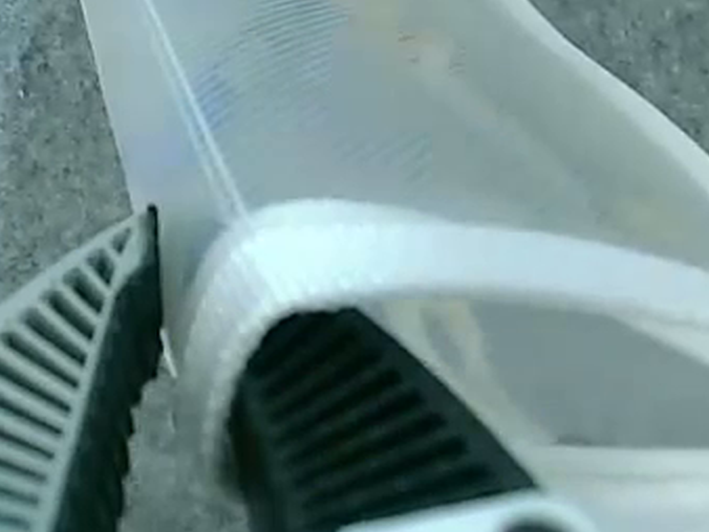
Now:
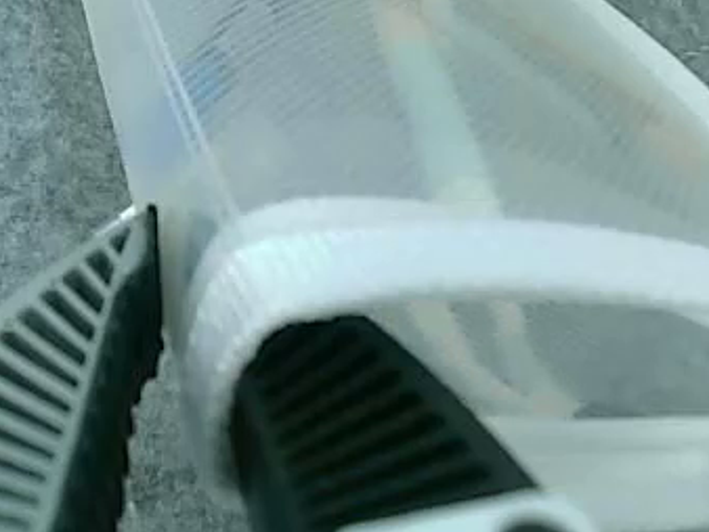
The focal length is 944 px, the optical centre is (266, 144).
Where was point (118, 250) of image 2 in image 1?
on the gripper
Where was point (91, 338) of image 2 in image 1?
on the gripper
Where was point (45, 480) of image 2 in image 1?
on the gripper
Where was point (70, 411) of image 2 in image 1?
on the gripper
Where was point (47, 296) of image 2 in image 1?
on the gripper
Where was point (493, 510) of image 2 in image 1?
on the gripper
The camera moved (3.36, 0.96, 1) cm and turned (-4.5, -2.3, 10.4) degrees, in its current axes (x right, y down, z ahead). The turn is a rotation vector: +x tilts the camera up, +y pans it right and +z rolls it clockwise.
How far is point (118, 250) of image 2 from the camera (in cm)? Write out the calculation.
In image 1: it moves with the camera, so can't triangulate
Depth by eye ≈ 12.6 cm
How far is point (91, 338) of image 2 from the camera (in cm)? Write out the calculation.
In image 1: it moves with the camera, so can't triangulate
Depth by eye ≈ 10.6 cm
